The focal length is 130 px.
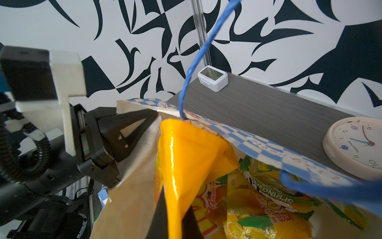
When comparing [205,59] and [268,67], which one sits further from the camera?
[205,59]

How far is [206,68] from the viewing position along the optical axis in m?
0.620

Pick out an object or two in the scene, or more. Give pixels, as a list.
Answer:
- yellow-orange packet [190, 148]

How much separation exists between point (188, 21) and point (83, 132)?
0.645m

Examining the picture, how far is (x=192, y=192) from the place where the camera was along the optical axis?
0.233 feet

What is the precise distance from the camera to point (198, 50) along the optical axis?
701 millimetres

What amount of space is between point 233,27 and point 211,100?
27.6 centimetres

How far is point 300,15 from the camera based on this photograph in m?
0.348

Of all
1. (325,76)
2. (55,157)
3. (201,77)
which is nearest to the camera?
(55,157)

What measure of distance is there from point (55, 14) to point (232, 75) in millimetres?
643

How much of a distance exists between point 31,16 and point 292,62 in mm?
774

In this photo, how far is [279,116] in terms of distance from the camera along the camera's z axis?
15.85 inches

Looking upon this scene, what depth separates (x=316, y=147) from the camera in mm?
320

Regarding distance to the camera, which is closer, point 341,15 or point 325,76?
point 341,15

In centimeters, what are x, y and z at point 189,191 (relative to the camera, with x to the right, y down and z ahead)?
(0.4, 3.5, 7.0)

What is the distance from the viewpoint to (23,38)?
1.249 feet

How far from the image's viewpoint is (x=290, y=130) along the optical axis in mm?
366

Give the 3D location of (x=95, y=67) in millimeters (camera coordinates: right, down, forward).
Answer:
(-326, -188, 501)
